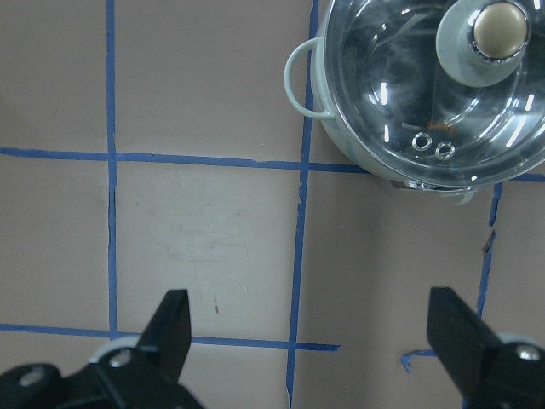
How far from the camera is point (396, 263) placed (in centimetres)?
50.7

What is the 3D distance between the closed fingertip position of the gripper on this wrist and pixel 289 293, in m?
0.365

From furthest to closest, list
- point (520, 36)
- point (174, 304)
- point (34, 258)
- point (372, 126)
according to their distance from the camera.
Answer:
point (34, 258), point (372, 126), point (520, 36), point (174, 304)

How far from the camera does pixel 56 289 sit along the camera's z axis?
52.0cm

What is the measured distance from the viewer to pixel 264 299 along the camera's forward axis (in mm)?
518

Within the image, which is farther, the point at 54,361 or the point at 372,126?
the point at 54,361

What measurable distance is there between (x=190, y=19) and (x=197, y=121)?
0.387ft

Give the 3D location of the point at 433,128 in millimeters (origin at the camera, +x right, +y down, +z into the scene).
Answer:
(153, -74, 397)

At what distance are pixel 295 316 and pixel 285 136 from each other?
0.232m

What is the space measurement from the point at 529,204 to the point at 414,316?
19.9 centimetres

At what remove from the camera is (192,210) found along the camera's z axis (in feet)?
1.645

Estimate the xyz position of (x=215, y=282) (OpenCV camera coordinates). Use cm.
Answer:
(-8.2, 10.3, 51.5)

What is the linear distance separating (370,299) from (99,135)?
0.399 meters

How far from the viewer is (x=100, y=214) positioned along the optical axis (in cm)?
50.4

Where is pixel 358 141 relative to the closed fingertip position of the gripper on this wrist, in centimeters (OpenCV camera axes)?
(5.8, -9.2, 19.1)

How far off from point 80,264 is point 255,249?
227 millimetres

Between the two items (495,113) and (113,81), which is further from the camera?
(113,81)

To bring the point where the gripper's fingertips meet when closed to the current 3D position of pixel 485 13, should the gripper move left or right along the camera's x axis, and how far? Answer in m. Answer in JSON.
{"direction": "right", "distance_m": 0.133}

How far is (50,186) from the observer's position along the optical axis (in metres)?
0.499

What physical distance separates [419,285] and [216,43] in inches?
15.37

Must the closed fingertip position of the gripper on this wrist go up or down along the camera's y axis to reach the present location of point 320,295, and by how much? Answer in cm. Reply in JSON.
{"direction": "down", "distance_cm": 8.1}

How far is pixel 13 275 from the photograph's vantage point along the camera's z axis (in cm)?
51.7

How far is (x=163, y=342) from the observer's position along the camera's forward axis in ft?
0.369

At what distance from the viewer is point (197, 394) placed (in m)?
0.541

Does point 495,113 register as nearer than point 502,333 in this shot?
Yes

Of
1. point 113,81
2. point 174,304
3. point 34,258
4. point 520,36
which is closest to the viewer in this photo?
point 174,304

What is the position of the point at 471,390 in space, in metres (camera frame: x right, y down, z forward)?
(0.053, 0.052, 0.110)
